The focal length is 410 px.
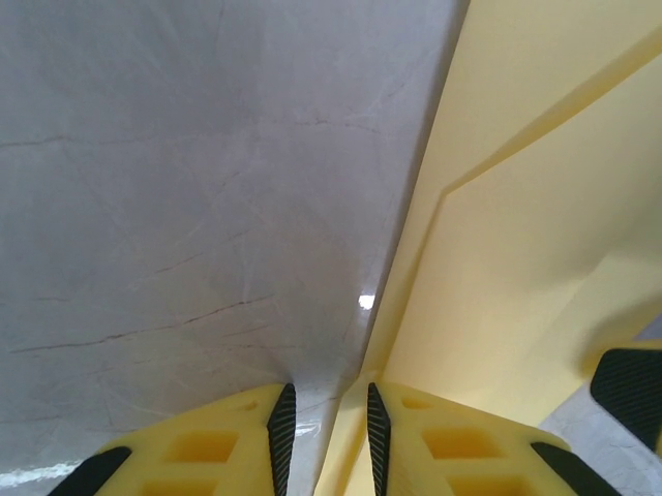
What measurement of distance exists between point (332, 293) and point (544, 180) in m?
0.05

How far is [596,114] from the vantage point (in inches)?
3.51

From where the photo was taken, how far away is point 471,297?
3.82 inches

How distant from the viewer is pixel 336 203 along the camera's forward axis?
3.04 inches

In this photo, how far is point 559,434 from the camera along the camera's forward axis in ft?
0.47

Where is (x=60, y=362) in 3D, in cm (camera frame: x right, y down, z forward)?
(-4.7, 2.0, 7.1)

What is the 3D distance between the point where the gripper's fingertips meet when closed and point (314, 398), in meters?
0.004

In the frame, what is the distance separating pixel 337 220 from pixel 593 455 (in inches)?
6.11

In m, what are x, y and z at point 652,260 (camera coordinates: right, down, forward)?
(0.096, 0.003, 0.117)

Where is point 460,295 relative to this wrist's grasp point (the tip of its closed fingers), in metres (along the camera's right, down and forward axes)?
(0.031, -0.024, 0.003)

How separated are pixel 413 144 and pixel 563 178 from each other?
0.04 m

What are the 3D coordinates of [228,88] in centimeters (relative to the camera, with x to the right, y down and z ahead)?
(-1.5, -2.5, 6.3)

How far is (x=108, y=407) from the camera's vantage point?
0.08 meters

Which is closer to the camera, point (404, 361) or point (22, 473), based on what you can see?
point (22, 473)

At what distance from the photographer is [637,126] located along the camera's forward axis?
0.10 metres

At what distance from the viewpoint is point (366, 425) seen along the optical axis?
0.342 feet

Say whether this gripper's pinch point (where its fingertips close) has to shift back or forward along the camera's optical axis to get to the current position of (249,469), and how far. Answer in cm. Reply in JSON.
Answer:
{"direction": "back", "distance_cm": 3.4}

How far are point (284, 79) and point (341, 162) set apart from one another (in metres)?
0.02

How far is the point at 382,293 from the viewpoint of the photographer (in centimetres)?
8.9

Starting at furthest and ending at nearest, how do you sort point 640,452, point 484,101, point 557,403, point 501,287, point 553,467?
point 640,452 → point 557,403 → point 501,287 → point 484,101 → point 553,467

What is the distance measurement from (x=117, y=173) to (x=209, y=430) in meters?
0.04

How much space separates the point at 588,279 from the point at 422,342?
0.05 m

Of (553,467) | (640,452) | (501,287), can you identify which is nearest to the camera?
(553,467)

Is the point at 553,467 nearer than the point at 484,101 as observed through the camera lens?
Yes

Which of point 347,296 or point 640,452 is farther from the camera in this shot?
point 640,452

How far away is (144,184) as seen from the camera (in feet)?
0.21

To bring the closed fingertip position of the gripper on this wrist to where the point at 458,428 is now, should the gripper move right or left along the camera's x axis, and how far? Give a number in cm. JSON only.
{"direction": "right", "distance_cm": 2.2}
